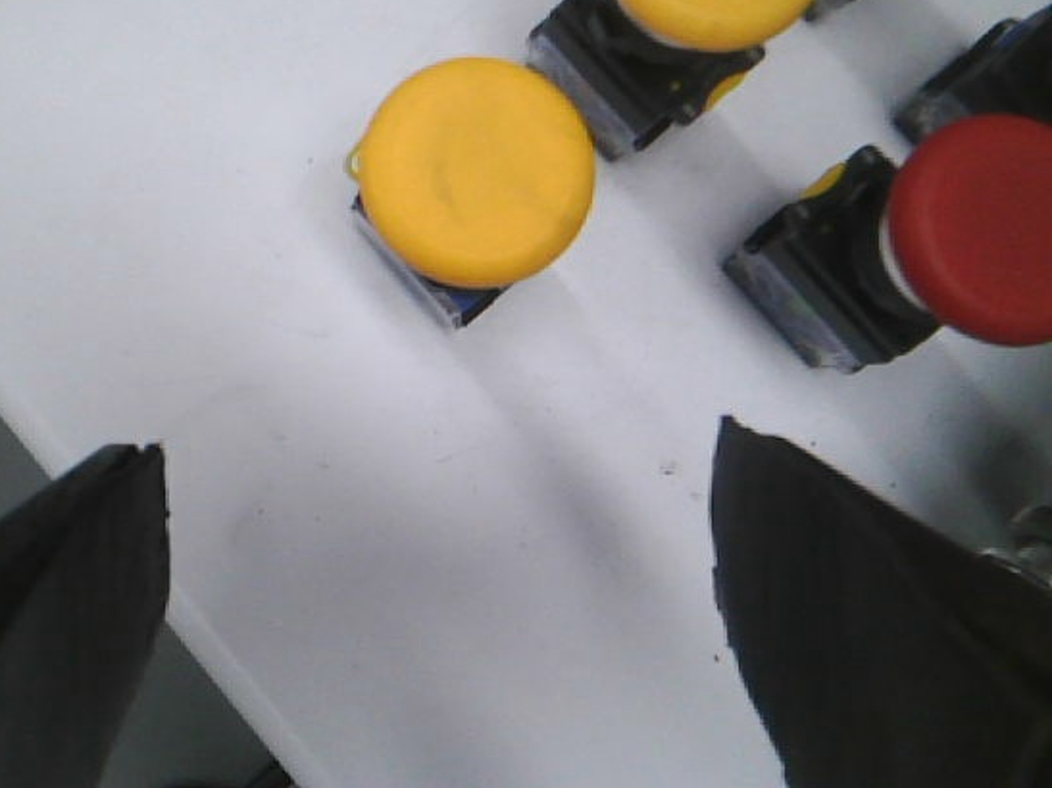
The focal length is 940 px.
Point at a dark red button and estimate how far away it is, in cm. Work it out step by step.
Location: (972, 191)
Edge pixels: (970, 120), (970, 333)
Size in pixels = 333 - 120 = 213 px
True size ~ 3.5 cm
Distance = focal length * true size / size in pixels = 940 * 3.5 / 213 = 15.4 cm
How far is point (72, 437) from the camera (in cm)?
21.2
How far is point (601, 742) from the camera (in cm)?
20.9
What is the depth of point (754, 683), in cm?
10.7
